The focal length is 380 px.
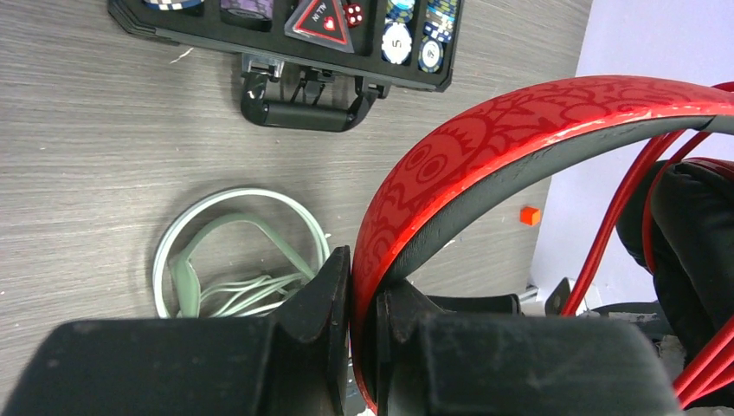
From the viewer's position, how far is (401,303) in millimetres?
85

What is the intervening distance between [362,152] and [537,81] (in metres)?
0.38

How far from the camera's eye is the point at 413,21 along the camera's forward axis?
38.8cm

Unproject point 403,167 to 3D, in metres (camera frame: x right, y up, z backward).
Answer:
(0.011, 0.012, -0.108)

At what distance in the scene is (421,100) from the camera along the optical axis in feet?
1.61

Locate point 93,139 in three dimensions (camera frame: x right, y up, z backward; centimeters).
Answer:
(-21.9, 5.6, -29.6)

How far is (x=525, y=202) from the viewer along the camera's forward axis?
715 mm

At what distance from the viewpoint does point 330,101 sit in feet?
1.35

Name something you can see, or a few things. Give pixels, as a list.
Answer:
- band [234,250]

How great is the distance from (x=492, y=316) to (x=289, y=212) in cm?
39.4

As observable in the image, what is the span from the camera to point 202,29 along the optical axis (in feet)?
0.90

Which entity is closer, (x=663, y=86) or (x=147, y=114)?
(x=663, y=86)

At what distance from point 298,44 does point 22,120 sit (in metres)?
0.21

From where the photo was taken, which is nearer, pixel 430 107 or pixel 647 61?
pixel 430 107

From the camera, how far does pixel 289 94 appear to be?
0.38 m

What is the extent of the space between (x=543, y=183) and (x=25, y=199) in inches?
30.02

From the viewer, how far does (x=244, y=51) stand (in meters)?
0.30

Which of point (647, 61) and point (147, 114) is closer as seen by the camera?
point (147, 114)
